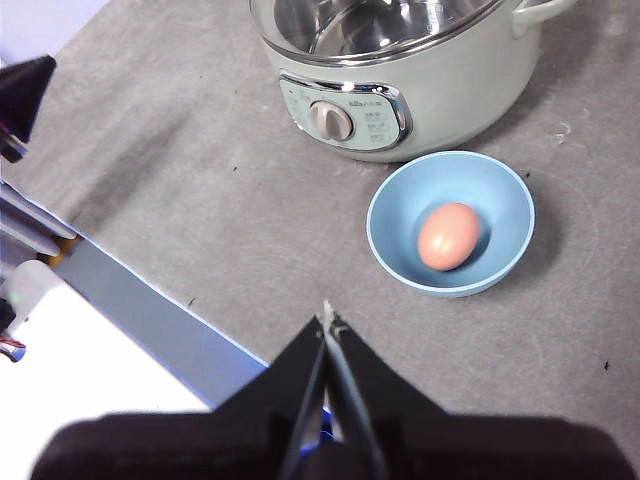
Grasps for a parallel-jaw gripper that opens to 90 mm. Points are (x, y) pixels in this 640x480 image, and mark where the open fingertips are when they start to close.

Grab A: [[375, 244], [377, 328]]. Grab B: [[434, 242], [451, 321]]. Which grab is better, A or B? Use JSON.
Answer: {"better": "B", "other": "finger_hits_object"}

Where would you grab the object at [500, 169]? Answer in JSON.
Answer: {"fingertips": [[454, 233], [544, 219]]}

